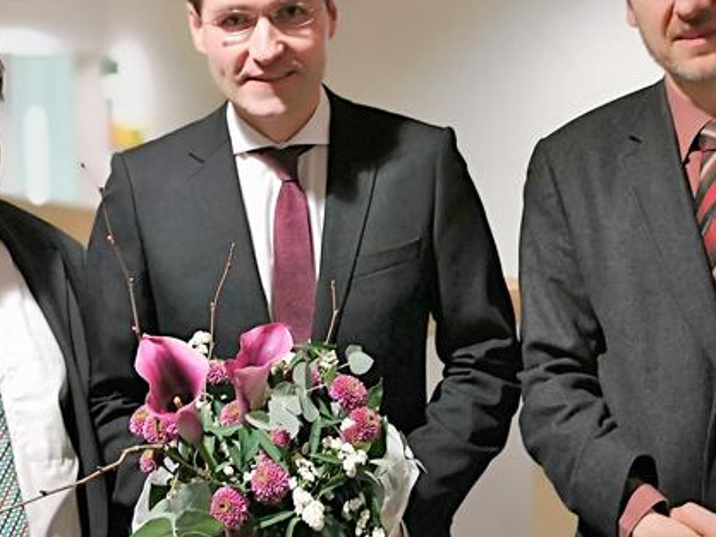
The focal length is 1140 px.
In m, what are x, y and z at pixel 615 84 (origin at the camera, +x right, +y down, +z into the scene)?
(0.55, -0.39, 2.46)

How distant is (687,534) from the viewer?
167cm

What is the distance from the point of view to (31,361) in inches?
71.3

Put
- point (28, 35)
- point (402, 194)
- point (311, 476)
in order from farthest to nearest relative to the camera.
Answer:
point (28, 35) > point (402, 194) > point (311, 476)

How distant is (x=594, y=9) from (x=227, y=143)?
1049 mm

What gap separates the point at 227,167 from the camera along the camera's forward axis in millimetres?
1830

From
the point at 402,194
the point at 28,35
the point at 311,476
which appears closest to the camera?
the point at 311,476

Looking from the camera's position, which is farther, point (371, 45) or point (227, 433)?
point (371, 45)

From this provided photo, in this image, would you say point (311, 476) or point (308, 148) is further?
point (308, 148)

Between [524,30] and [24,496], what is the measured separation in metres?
1.50

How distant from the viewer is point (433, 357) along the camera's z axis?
2.52 m

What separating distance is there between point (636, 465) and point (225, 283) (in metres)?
0.67

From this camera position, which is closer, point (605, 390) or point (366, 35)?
point (605, 390)

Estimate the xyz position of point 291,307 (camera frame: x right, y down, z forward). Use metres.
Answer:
(-0.11, 0.06, 1.80)

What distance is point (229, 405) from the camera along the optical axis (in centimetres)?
155

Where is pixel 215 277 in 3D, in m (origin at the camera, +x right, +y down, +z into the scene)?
(-0.22, 0.01, 1.79)

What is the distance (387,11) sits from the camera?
252 cm

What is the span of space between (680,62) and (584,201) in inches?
10.0

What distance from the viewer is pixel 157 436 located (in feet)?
5.03

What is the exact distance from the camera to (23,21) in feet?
7.51

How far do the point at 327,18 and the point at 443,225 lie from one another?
384 millimetres

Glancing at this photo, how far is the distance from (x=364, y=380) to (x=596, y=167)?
1.62 ft

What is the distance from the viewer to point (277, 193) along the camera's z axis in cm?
185
